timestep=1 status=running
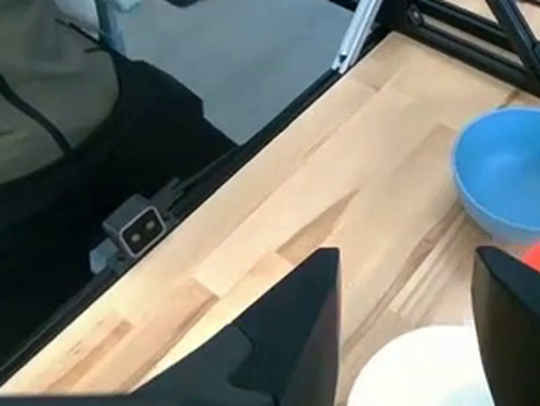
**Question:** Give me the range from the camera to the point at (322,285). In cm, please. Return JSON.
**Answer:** {"answer_cm": 8.7}

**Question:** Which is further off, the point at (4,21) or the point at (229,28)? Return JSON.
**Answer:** {"answer": "point at (229,28)"}

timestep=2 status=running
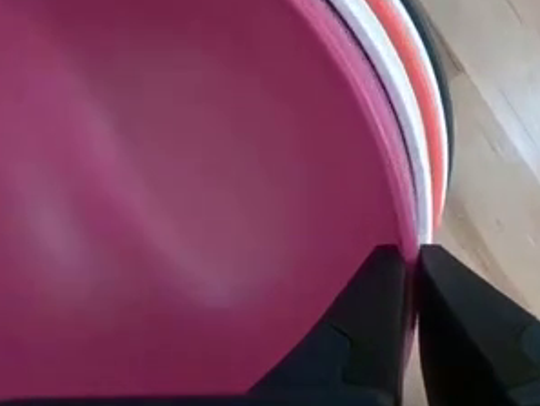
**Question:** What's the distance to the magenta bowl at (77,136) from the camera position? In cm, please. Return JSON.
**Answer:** {"answer_cm": 17.1}

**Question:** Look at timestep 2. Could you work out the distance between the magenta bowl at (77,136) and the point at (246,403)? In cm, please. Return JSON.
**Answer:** {"answer_cm": 14.7}

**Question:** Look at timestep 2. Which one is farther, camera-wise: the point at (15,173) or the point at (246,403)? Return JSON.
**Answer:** {"answer": "point at (15,173)"}

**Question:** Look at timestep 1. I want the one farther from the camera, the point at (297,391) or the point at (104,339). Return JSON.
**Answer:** {"answer": "point at (104,339)"}

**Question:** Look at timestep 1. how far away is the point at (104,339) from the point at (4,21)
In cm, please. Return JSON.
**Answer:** {"answer_cm": 48.3}

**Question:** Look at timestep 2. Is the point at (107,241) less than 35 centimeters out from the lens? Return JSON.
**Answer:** {"answer": true}

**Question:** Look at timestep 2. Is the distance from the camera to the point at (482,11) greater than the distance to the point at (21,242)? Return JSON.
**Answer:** {"answer": true}

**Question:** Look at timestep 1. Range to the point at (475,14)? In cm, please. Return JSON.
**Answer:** {"answer_cm": 74.7}

